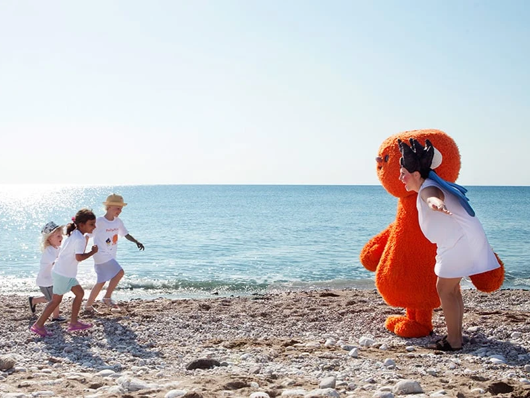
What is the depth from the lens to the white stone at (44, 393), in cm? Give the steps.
Edges: (31, 394), (54, 394)
Real size across the line of sight ~ 17.2 cm
Size in pixels = 54 - 31 = 23 px
Focal length ~ 550 px
Distance = focal length * real size / size in pixels = 550 * 17.2 / 23 = 411.3 cm
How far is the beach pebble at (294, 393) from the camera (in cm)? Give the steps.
Edges: (281, 393), (305, 393)
Real size across the line of sight ~ 17.4 cm
Size in pixels = 305 - 281 = 24 px
Distance = focal length * real size / size in pixels = 550 * 17.4 / 24 = 398.8 cm
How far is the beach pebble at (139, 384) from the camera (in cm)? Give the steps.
Edges: (116, 380), (155, 388)
Real size across the line of sight ~ 30.4 cm
Size in pixels = sqrt((155 - 116)**2 + (388 - 380)**2) = 40 px
Distance = focal length * real size / size in pixels = 550 * 30.4 / 40 = 418.0 cm
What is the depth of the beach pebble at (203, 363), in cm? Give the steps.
Edges: (186, 365), (220, 363)
Real size across the line of sight ~ 31.3 cm
Size in pixels = sqrt((220 - 186)**2 + (365 - 363)**2) = 34 px
Distance = focal length * real size / size in pixels = 550 * 31.3 / 34 = 506.3 cm
